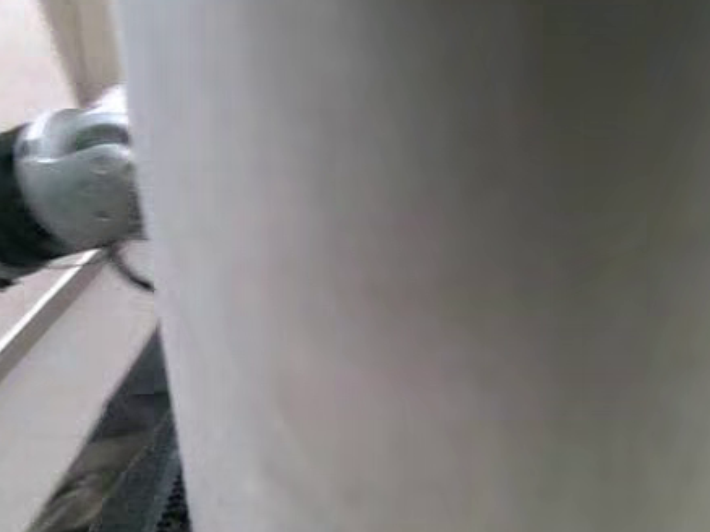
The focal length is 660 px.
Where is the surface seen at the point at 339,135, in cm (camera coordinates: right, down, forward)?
(-0.1, -0.9, 4.3)

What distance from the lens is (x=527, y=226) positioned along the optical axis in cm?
4.4

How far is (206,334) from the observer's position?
2.20 inches

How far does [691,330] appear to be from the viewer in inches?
1.89

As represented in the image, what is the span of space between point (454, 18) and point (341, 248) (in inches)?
0.65

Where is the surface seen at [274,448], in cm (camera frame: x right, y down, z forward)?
(-0.7, 1.5, 5.5)

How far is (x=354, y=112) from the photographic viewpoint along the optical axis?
4.3cm

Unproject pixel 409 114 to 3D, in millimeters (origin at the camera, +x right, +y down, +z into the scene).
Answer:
(3, -10, 42)

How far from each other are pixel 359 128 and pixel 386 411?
0.021 metres

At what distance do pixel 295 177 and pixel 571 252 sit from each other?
1.9cm

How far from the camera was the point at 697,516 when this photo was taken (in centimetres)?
5.6

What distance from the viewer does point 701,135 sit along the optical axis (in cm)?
4.3

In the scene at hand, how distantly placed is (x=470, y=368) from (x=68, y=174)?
0.874 feet

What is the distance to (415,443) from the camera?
5.1 cm

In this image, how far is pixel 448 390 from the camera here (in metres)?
0.048

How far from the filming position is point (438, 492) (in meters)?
0.052

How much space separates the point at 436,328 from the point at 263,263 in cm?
1.4

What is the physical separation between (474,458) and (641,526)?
1.7 cm
